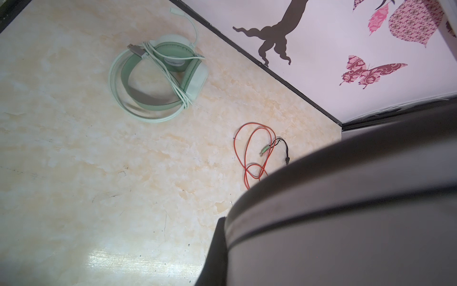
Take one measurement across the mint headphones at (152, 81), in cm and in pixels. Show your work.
Actual size ≈ 22.7 cm
Edge pixels: (122, 107), (195, 44)
Size in the image = √((195 − 122)² + (107 − 44)²) = 96 px
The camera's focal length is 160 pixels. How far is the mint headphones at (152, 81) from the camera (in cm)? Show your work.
Depth = focal length × actual size ÷ size in the image = 160 × 22.7 ÷ 96 = 37.8 cm
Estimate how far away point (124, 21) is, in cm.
41.2
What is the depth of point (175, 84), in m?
0.358
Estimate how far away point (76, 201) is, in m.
0.318
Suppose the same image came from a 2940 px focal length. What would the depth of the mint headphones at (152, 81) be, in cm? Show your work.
Depth = focal length × actual size ÷ size in the image = 2940 × 22.7 ÷ 96 = 695.2 cm
